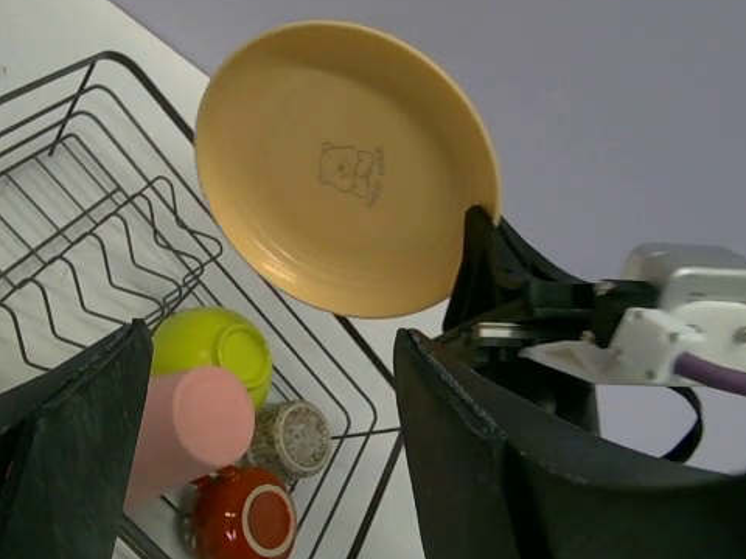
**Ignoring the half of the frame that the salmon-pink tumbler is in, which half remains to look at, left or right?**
Right.

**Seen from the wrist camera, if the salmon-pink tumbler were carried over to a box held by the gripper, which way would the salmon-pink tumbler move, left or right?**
Right.

